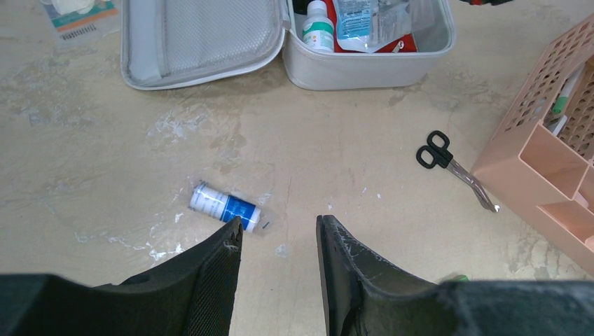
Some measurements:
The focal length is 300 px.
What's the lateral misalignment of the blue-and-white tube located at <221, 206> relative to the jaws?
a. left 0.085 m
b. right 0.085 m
a.
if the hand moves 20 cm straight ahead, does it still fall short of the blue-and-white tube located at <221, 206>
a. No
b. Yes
a.
